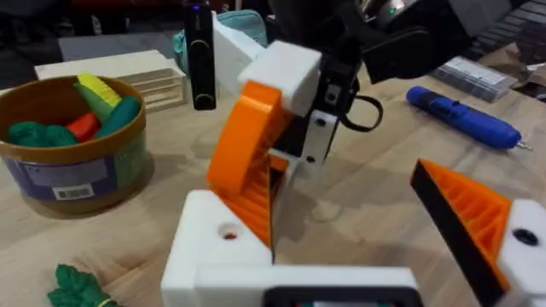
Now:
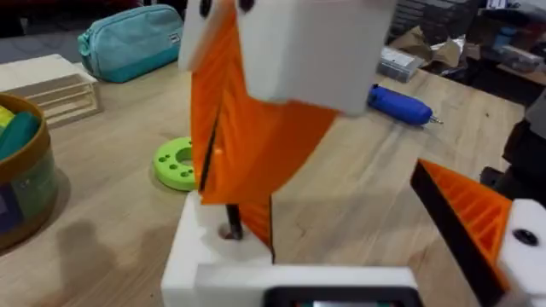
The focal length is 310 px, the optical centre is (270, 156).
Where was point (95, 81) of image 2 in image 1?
[184, 75]
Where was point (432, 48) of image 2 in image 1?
[528, 68]
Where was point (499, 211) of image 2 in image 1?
on the gripper
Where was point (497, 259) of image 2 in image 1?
on the gripper
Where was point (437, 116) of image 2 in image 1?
[526, 141]
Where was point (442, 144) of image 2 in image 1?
[529, 173]
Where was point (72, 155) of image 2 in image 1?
[158, 139]
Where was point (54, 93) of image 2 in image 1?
[150, 83]
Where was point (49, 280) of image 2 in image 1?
[130, 242]
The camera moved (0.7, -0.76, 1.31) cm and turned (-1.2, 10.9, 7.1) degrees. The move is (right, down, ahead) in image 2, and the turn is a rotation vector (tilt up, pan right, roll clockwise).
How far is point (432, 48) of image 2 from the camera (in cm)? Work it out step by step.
In image 1: (528, 68)
Lens distortion: small
With the camera's turn undone = (528, 68) rotated by (1.2, -10.9, -7.1) degrees = (431, 48)
Disparity in x = 431 - 432 = -1 px, too small to triangulate
Depth ~ 134.3 cm
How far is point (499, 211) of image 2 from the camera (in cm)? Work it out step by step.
In image 1: it moves with the camera, so can't triangulate
Depth ~ 10.2 cm
